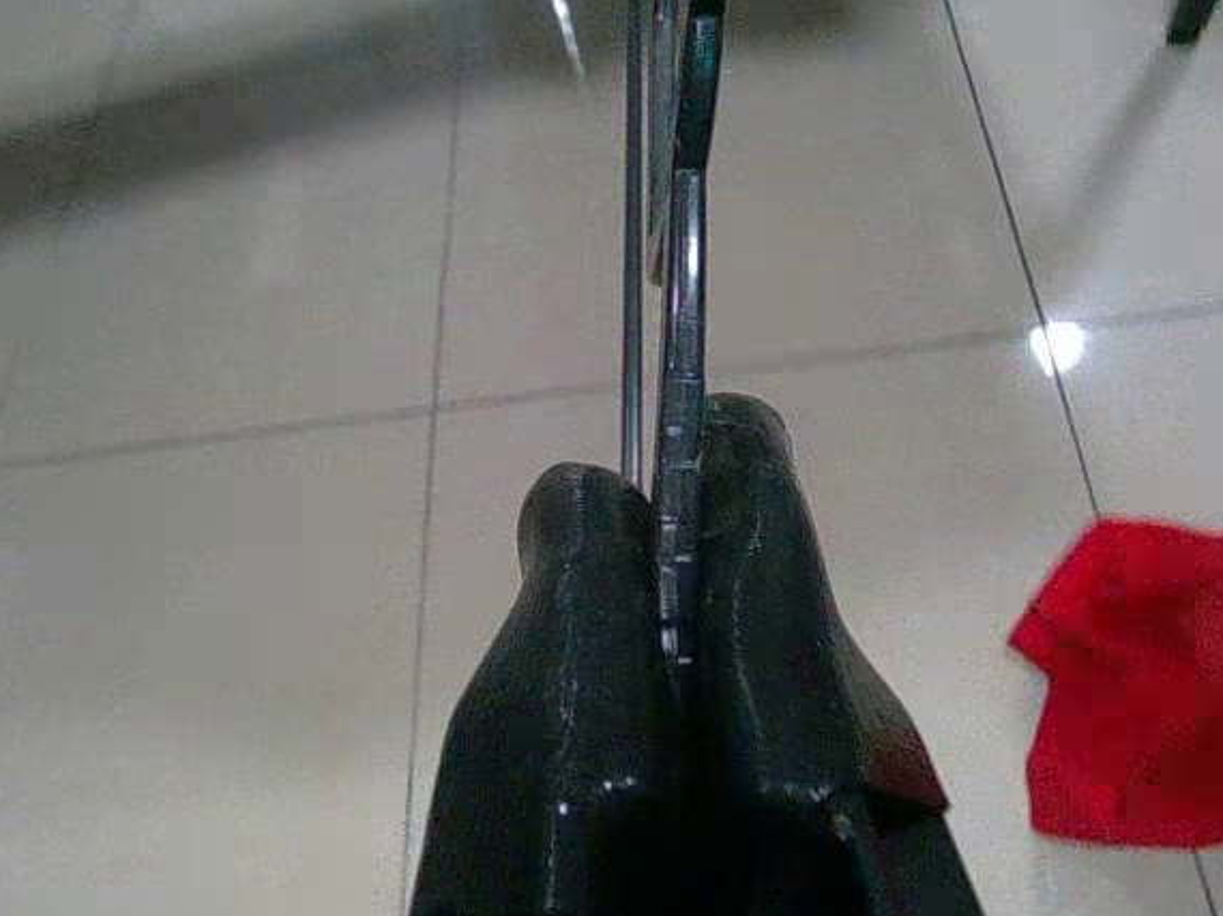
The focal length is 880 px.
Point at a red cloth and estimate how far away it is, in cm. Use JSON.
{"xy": [1142, 629], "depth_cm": 62.5}
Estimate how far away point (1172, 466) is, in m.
0.681
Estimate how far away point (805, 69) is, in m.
0.900
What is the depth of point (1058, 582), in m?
0.660
